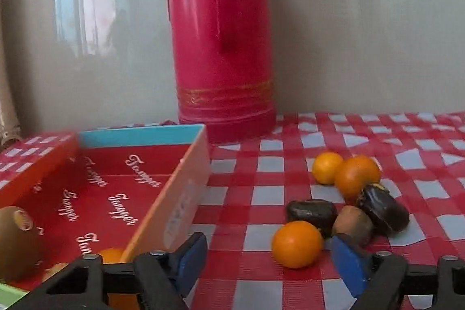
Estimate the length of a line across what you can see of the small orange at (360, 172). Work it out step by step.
True span ~ 4.1 cm
Endpoints: (339, 190), (374, 161)
Span in the image = sqrt((374 - 339)**2 + (190 - 161)**2) = 45 px
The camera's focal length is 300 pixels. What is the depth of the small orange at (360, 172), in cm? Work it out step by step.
Depth = focal length * true span / span in the image = 300 * 4.1 / 45 = 27.3 cm
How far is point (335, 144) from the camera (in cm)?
37.9
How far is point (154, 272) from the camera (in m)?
0.085
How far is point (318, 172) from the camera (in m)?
0.290
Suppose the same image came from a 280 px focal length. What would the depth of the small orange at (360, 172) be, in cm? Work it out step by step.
Depth = focal length * true span / span in the image = 280 * 4.1 / 45 = 25.5 cm
